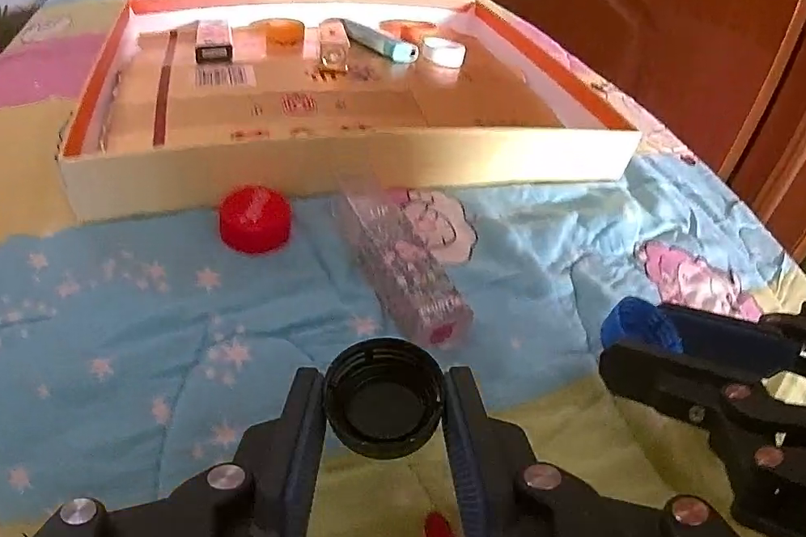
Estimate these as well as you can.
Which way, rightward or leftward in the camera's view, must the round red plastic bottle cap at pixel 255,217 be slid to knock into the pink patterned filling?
rightward
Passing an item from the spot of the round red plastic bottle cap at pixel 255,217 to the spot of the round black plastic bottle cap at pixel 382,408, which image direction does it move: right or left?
right
